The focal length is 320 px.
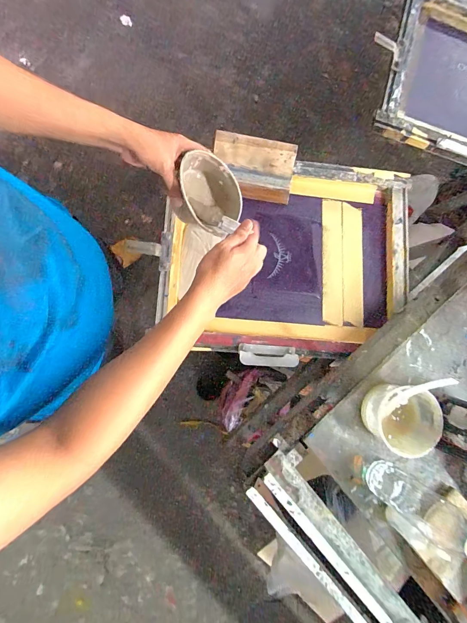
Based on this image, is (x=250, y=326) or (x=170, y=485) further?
(x=170, y=485)

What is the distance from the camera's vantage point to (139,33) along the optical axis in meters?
1.41

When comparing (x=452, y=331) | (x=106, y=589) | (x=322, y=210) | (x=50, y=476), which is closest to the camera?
(x=50, y=476)

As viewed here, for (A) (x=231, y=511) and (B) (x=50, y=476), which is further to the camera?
(A) (x=231, y=511)

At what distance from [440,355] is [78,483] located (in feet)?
2.10

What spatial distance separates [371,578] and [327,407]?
0.31m

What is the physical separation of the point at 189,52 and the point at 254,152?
105.3 centimetres

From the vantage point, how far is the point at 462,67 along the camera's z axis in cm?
78.3

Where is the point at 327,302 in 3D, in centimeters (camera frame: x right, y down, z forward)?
(20.8, -2.0, 70.7)

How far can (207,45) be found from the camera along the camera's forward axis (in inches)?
52.75

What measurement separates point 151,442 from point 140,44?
1.74 m

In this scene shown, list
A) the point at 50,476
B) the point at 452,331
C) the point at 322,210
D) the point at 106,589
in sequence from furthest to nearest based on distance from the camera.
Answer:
the point at 106,589
the point at 322,210
the point at 452,331
the point at 50,476

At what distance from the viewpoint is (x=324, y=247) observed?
726mm

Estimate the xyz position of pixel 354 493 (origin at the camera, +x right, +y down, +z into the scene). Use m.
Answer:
(0.218, 0.327, 0.571)

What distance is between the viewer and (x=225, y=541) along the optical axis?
1.28 m

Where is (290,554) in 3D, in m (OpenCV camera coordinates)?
(0.150, 0.646, 0.844)

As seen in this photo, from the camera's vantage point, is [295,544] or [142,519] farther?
[142,519]

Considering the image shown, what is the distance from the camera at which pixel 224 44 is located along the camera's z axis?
1375mm

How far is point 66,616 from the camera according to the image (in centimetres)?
119.5

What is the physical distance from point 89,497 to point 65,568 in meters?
0.27

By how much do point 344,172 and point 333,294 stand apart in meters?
0.28

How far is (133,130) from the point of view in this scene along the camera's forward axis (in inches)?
17.39

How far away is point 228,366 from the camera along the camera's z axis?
1178 millimetres
